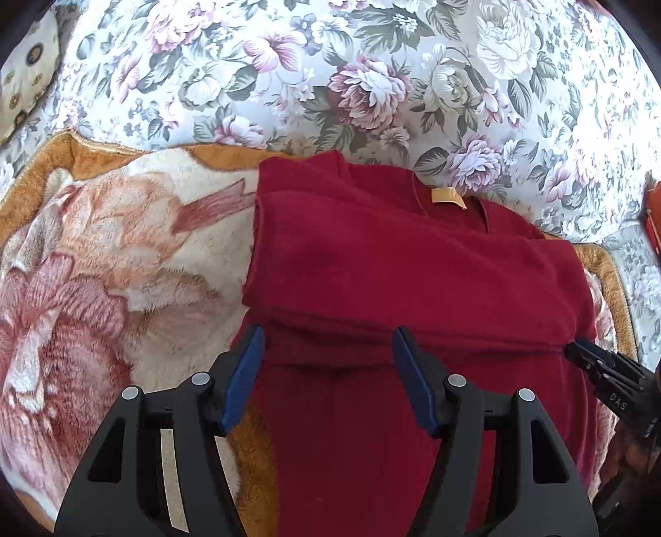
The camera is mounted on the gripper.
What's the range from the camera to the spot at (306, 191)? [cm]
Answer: 15.9 centimeters
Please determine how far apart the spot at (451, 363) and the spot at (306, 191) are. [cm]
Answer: 14.7 centimeters
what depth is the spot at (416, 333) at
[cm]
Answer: 13.7 centimeters
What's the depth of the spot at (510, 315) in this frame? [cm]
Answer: 15.8 centimeters
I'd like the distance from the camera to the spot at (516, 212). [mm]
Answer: 287 millimeters
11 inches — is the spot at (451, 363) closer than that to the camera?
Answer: Yes
